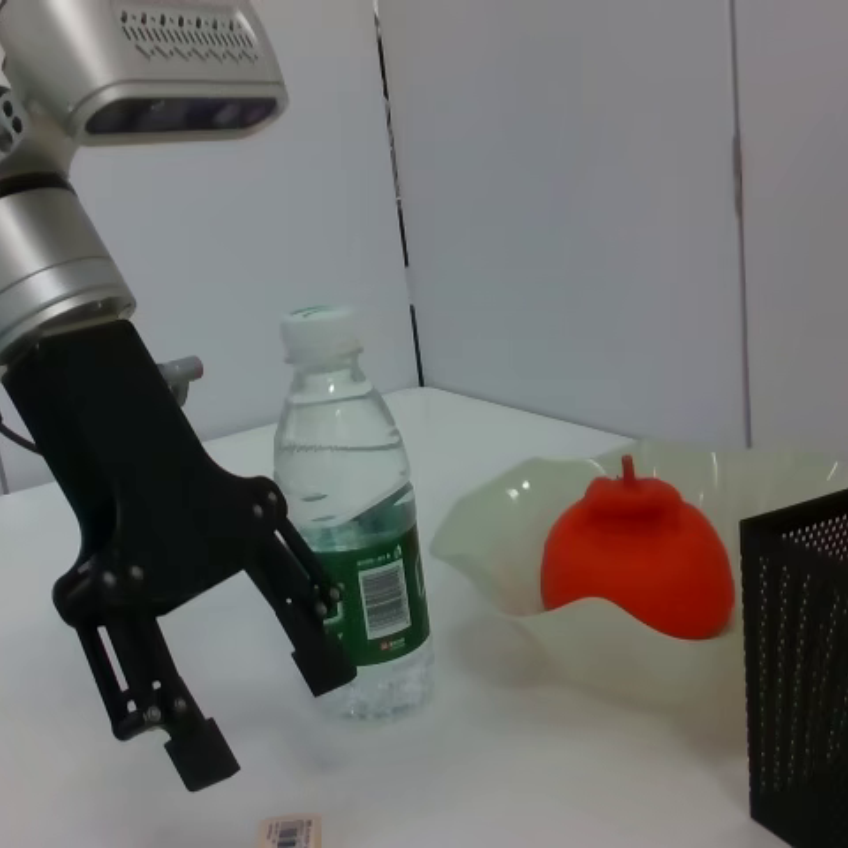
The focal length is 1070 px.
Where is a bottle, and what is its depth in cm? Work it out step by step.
Location: (347, 530)
Edge pixels: (308, 309), (392, 713)
Size in pixels = √((392 − 308)² + (713 − 309)²) = 413 px
Real size ≈ 17.8 cm
Depth = focal length × real size / size in pixels = 1070 × 17.8 / 413 = 46.1 cm
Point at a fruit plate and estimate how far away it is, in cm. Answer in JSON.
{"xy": [497, 530], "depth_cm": 55.0}
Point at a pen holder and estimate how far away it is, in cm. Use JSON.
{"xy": [817, 661], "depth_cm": 32.2}
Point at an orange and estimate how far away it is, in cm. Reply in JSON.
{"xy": [636, 557], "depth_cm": 48.1}
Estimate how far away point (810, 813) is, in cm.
34.2
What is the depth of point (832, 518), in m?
0.36
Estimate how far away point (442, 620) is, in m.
0.55
